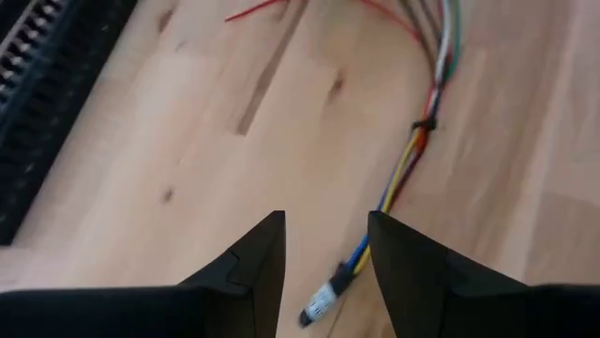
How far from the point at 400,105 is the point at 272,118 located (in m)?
0.088

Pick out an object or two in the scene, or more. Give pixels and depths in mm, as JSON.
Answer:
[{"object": "thin dark ziptie", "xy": [424, 124], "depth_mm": 185}]

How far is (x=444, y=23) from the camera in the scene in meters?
0.205

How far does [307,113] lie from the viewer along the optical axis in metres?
0.211

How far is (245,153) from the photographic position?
0.214 m

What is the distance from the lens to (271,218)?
0.312ft

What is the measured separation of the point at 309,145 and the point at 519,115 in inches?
4.90

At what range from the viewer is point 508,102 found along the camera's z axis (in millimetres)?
177

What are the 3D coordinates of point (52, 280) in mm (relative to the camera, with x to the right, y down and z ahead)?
(-186, 80, 223)

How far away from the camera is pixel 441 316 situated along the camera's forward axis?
0.201 ft

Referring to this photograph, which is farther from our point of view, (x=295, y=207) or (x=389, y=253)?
(x=295, y=207)

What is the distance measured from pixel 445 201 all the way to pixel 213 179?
0.150m

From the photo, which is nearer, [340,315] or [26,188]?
[340,315]

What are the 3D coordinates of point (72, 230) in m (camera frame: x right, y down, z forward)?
(-0.179, 0.045, 0.233)

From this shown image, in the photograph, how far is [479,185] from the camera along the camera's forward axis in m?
0.166

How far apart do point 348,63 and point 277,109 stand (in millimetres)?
60

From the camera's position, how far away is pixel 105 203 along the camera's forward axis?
233 mm

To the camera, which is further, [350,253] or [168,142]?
[168,142]
